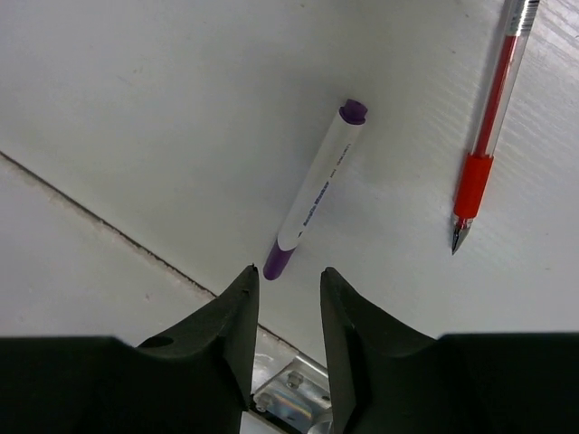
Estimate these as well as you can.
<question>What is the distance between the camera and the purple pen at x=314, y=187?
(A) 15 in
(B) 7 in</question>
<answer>(B)</answer>
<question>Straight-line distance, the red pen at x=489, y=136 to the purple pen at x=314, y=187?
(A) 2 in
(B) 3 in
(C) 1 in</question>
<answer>(B)</answer>
